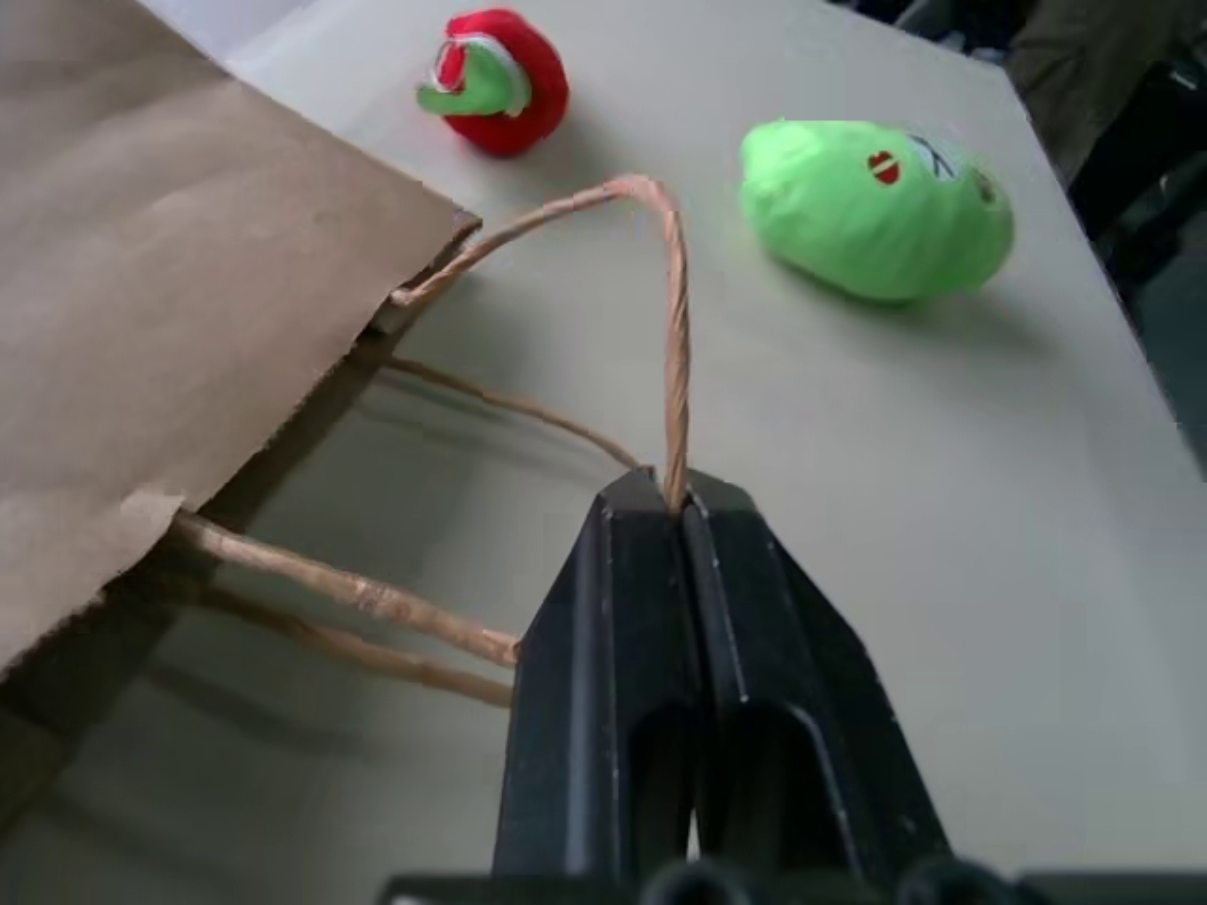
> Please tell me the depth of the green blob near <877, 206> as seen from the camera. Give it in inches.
about 9.4 inches
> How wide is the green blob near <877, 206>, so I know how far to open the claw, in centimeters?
about 5.9 centimeters
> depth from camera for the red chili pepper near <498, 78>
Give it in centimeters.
about 23.9 centimeters
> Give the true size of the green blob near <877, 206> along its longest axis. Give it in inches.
about 3.6 inches
